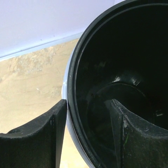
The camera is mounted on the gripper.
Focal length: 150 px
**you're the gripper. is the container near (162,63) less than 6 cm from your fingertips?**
No

